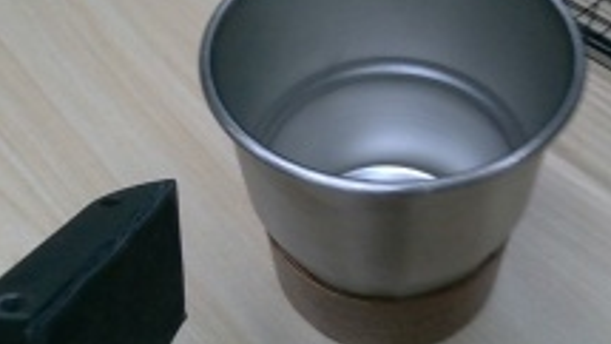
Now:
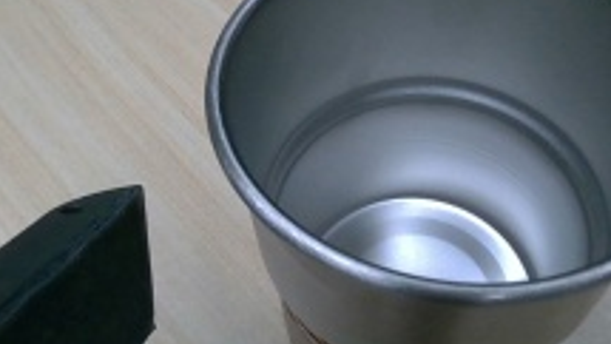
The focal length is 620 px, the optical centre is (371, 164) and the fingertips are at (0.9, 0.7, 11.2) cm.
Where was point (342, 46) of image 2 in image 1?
[317, 31]
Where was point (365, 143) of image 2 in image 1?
[343, 115]
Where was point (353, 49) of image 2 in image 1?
[326, 33]
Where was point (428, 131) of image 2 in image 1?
[395, 104]
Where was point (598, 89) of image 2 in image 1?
[516, 57]
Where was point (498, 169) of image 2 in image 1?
[448, 131]
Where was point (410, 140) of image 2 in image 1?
[382, 113]
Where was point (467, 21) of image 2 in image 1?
[416, 8]
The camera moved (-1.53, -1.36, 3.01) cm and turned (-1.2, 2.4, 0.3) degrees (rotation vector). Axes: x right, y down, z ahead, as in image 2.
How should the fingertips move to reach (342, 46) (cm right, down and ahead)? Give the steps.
In image 1: (317, 31)
Lens distortion: small
Corrected for the turn = (317, 31) rotated by (1.2, -2.4, -0.3) degrees = (290, 17)
Disparity in x = 290 - 342 = -52 px
Pixels from centre = 290 - 371 = -81 px
Depth = (focal length * move right - pixels from centre * move ahead) / disparity = (620 * (-1.53) - (-81) * 3.01) / (-52) = (-948.6 - (-243.81)) / (-52) = -704.79 / (-52) = 13.6 cm
Right of the camera = (x - centre x) * depth / focal length = (342 - 371) * 13.6 / 620 = -0.6 cm
Down from the camera = (y - centre y) * depth / focal length = (46 - 164) * 13.6 / 620 = -2.6 cm
From the fingertips = (right, down, depth) - fingertips = (-0.6, -2.6, 13.6) - (0.9, 0.7, 11.2) = (-1.5, -3.3, 2.4) cm
Between the fingers? no
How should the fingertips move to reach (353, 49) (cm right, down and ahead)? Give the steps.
In image 1: (326, 33)
Lens distortion: small
Corrected for the turn = (326, 33) rotated by (1.2, -2.4, -0.3) degrees = (299, 19)
Disparity in x = 299 - 353 = -54 px
Pixels from centre = 299 - 371 = -72 px
Depth = (focal length * move right - pixels from centre * move ahead) / disparity = (620 * (-1.53) - (-72) * 3.01) / (-54) = (-948.6 - (-216.72)) / (-54) = -731.88 / (-54) = 13.6 cm
Right of the camera = (x - centre x) * depth / focal length = (353 - 371) * 13.6 / 620 = -0.4 cm
Down from the camera = (y - centre y) * depth / focal length = (49 - 164) * 13.6 / 620 = -2.5 cm
From the fingertips = (right, down, depth) - fingertips = (-0.4, -2.5, 13.6) - (0.9, 0.7, 11.2) = (-1.3, -3.2, 2.4) cm
Between the fingers? no
